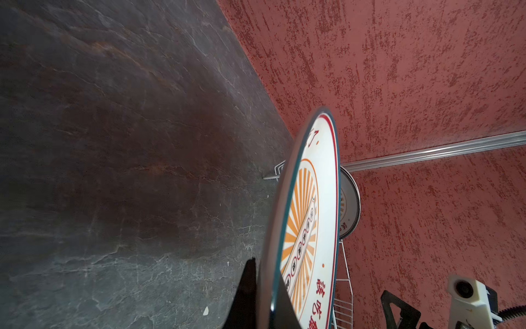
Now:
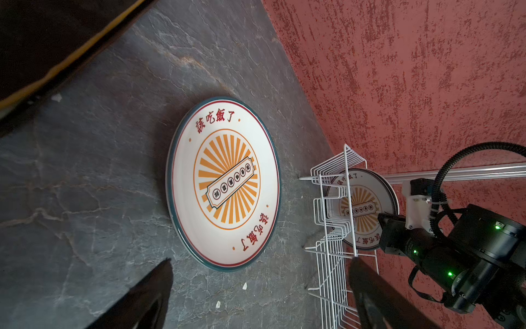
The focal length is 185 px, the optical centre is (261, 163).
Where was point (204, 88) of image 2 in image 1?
[132, 83]
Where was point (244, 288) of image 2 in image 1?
[205, 313]
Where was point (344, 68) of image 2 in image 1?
[301, 60]
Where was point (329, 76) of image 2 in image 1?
[287, 69]
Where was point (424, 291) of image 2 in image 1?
[384, 266]
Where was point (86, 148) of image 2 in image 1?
out of view
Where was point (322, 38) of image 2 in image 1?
[277, 29]
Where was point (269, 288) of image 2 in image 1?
hidden
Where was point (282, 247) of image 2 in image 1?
[248, 254]
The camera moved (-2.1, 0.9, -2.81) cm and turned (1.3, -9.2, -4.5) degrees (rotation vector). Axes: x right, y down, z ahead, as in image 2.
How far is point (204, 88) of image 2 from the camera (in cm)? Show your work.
In image 1: (132, 83)
Lens distortion: small
Corrected for the turn = (132, 83) rotated by (-1.3, 9.2, 4.5) degrees = (179, 87)
Parallax in x = 179 - 204 = -25 px
Pixels from centre = 179 - 261 = -82 px
Depth = (focal length * move right - pixels from centre * move ahead) / parallax = (185 * (-2.1) - (-82) * (-2.81)) / (-25) = (-388.5 - 230.42) / (-25) = -618.92 / (-25) = 24.8 cm
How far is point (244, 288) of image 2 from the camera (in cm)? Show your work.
In image 1: (205, 313)
Lens distortion: small, but non-square pixels can throw off triangulation
Estimated depth ~ 25.8 cm
